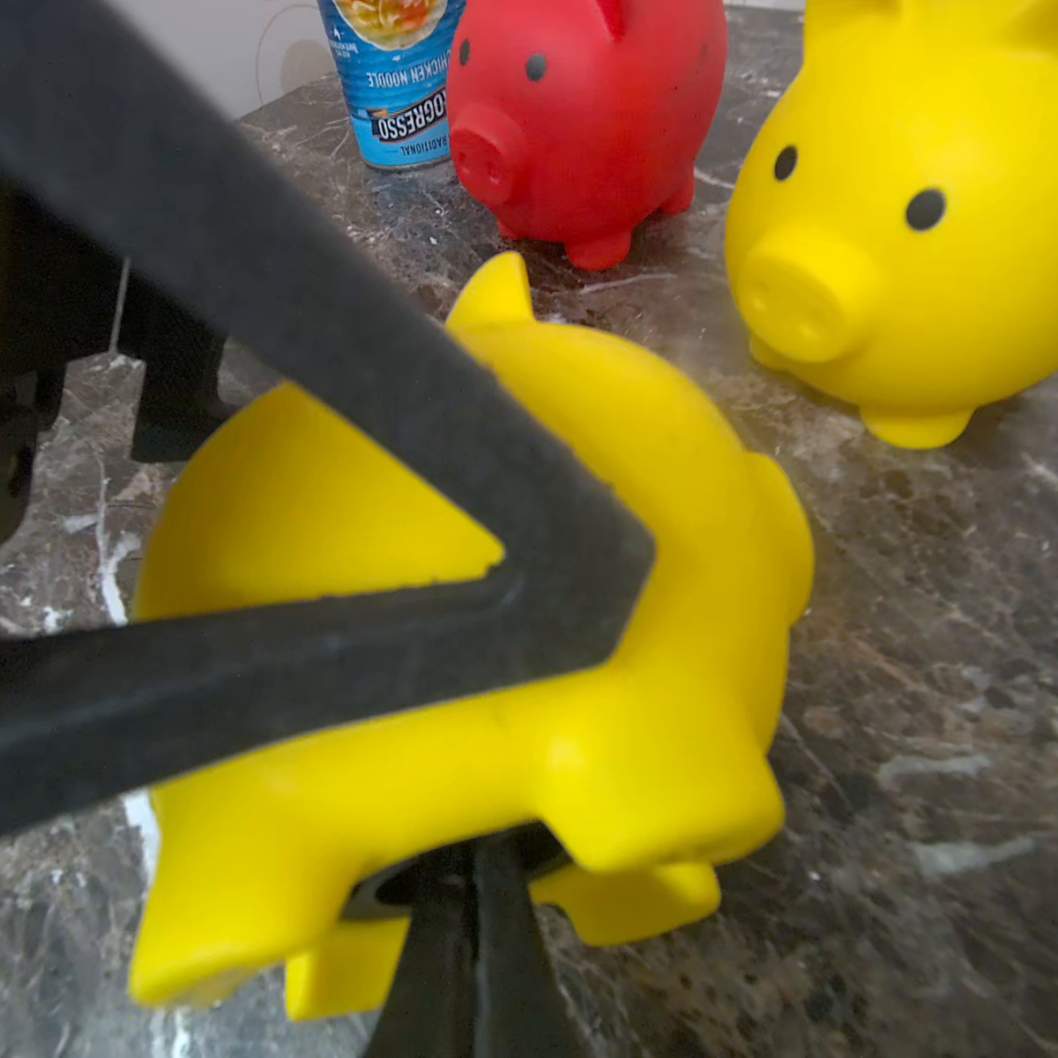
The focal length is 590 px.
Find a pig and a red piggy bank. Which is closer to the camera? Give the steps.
Pig: pixel (987, 174), depth ≈ 12.3 cm
Red piggy bank: pixel (582, 82), depth ≈ 20.3 cm
Depths: 12.3 < 20.3
Closer to the camera: pig
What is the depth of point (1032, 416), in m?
0.182
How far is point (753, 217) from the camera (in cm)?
16.4
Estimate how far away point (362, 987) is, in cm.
10.9
